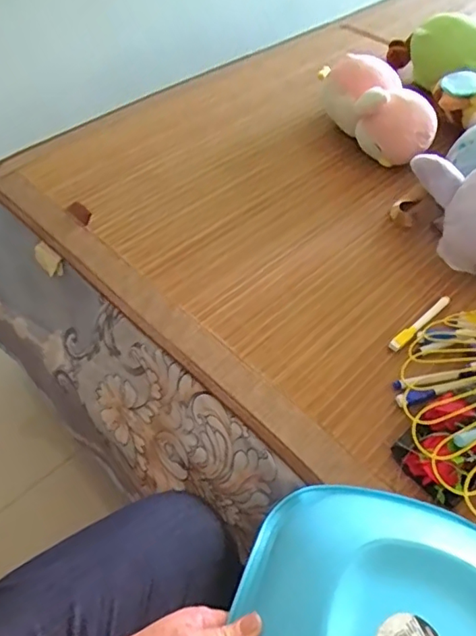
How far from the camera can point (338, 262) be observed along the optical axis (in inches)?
27.14

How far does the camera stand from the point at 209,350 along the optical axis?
588 mm

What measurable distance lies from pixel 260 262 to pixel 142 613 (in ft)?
1.405

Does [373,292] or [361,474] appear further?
[373,292]

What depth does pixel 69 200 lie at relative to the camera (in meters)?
0.764

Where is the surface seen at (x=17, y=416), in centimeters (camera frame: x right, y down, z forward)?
(-61.9, 27.6, 143.6)

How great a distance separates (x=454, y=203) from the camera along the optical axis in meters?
0.655

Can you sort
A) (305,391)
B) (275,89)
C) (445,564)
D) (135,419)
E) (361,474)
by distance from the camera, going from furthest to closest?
(275,89) > (135,419) > (305,391) > (361,474) > (445,564)

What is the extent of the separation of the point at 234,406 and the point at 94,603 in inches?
8.87

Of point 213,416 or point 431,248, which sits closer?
point 213,416

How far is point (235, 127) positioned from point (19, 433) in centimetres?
106.1

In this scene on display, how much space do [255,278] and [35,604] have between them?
16.69 inches

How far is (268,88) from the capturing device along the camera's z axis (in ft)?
3.392

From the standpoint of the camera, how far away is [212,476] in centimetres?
56.5

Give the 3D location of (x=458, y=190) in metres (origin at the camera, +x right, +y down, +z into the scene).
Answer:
(0.284, -0.163, 0.651)

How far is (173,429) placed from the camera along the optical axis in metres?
0.602

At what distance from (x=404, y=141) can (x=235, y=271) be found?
0.353 m

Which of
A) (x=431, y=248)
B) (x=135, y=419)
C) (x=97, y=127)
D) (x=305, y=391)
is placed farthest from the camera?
(x=97, y=127)

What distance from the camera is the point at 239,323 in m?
0.612

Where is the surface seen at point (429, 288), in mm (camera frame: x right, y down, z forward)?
(247, -38, 653)

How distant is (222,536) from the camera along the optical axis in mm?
495

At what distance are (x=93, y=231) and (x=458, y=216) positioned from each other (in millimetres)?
487
